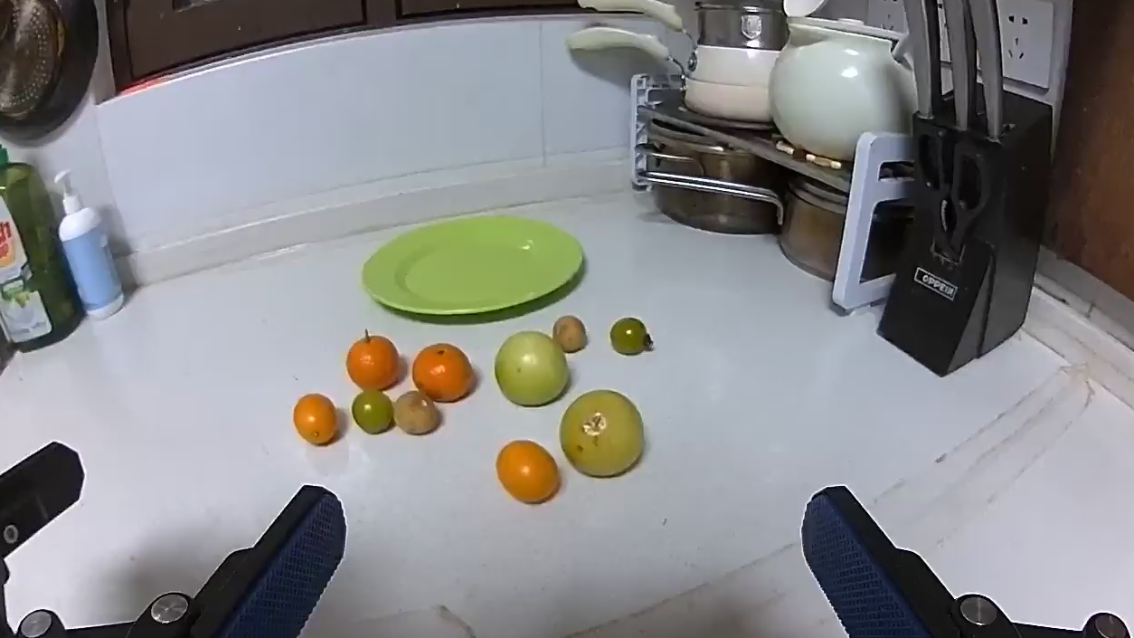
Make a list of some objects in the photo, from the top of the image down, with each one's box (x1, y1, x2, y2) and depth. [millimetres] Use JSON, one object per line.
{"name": "black knife block", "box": [878, 91, 1053, 376], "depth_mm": 372}
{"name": "green plate", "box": [363, 216, 583, 316], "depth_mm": 562}
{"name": "small brown fruit", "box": [553, 315, 587, 353], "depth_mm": 421}
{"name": "green round fruit", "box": [610, 317, 653, 356], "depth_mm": 418}
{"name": "orange fruit", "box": [345, 331, 401, 390], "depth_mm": 377}
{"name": "green round fruit", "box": [495, 331, 569, 406], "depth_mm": 358}
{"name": "orange fruit", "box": [411, 344, 474, 403], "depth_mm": 366}
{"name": "green round fruit", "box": [560, 390, 644, 477], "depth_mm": 296}
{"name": "green round fruit", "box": [351, 390, 393, 434], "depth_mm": 343}
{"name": "small brown fruit", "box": [394, 391, 440, 435], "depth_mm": 340}
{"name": "orange fruit", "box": [292, 393, 338, 445], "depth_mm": 330}
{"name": "orange fruit", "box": [496, 440, 560, 504], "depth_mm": 291}

